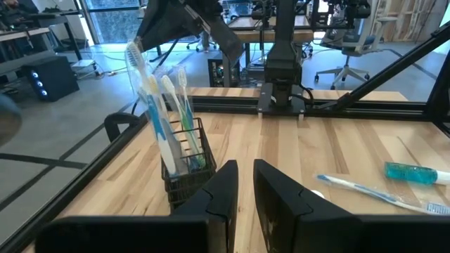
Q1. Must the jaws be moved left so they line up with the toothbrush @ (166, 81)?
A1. yep

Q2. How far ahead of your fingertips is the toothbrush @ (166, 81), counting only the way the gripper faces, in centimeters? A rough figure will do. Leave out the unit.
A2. 28

